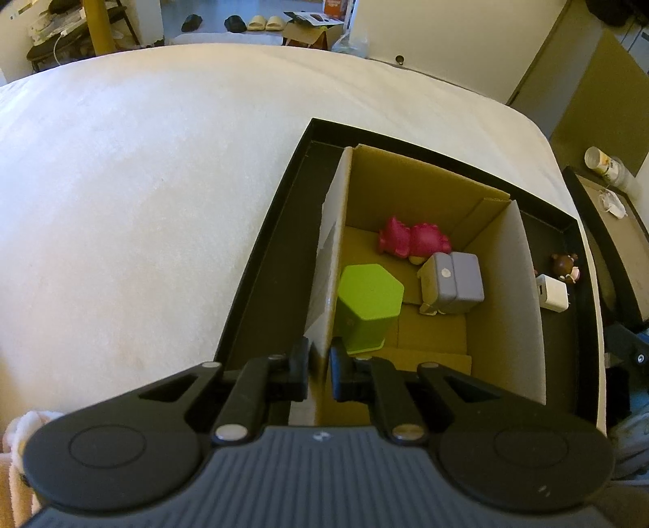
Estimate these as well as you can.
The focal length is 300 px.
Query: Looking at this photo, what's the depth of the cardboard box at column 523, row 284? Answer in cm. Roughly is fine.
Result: Depth: 19 cm.
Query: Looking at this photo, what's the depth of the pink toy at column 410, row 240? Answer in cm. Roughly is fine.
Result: Depth: 25 cm.
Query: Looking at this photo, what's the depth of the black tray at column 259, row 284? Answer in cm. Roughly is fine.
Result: Depth: 26 cm.
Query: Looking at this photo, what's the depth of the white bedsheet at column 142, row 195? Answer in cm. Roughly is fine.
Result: Depth: 28 cm.
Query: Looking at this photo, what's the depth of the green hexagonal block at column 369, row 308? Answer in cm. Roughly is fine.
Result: Depth: 19 cm.
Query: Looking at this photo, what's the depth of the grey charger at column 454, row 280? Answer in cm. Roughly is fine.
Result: Depth: 22 cm.
